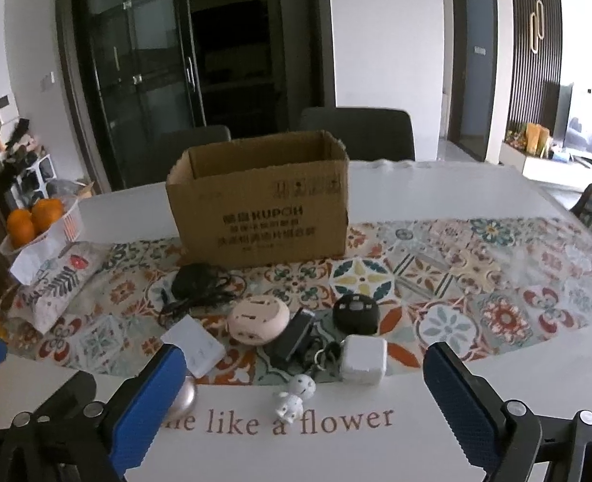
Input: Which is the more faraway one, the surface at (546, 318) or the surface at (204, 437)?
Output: Between the surface at (204, 437) and the surface at (546, 318), the one that lies farther from the camera is the surface at (546, 318).
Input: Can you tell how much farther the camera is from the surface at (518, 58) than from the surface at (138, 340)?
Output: Measured from the camera, the surface at (518, 58) sits behind the surface at (138, 340) by 135.0 cm.
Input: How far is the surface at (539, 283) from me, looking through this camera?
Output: The estimated depth of the surface at (539, 283) from the camera is 34.5 cm.
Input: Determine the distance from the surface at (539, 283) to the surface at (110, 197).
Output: The direct distance between the surface at (539, 283) and the surface at (110, 197) works out to 102.7 cm.
